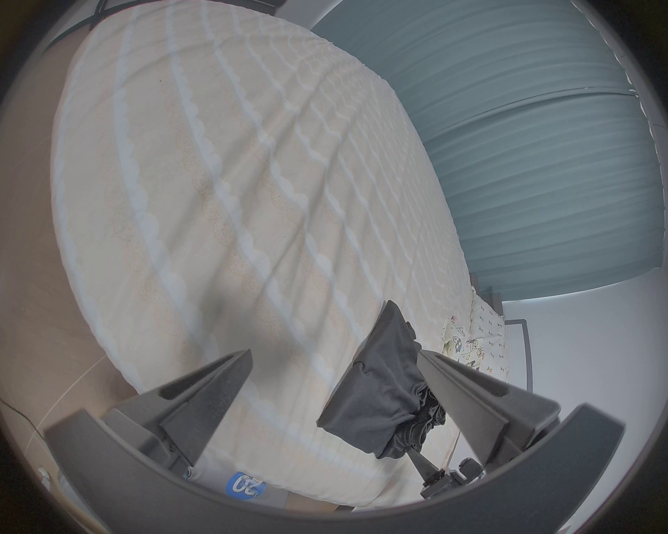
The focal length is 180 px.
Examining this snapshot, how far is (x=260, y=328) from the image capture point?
0.150m

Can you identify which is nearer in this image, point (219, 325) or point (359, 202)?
point (219, 325)

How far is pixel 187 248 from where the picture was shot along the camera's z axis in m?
0.118

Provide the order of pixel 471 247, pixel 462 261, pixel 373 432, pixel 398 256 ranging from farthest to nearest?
pixel 471 247, pixel 462 261, pixel 398 256, pixel 373 432

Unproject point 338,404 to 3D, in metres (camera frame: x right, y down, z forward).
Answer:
(0.005, 0.169, 0.189)

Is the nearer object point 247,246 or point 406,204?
point 247,246

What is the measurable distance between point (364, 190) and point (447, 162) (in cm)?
136.4

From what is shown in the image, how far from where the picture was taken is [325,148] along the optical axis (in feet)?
0.840

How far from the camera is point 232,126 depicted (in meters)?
0.155

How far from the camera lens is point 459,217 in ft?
4.307

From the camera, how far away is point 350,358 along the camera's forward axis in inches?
9.06

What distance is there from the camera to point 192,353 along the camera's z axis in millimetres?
109

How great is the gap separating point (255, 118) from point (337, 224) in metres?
0.179

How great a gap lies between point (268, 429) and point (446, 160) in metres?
1.708

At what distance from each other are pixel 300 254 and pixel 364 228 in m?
0.141

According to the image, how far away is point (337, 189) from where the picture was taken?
264mm

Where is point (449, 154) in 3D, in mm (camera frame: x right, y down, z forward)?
(899, -875, 1106)

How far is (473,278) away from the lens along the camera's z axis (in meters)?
1.449

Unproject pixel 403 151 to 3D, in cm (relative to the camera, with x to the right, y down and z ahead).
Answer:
(25.2, -42.1, 56.1)

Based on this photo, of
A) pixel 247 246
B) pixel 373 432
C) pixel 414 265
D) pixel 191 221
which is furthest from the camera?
pixel 414 265

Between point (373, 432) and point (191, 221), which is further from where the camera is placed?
point (373, 432)

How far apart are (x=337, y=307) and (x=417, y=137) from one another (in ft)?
3.777

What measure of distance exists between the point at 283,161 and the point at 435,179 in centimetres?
105.4
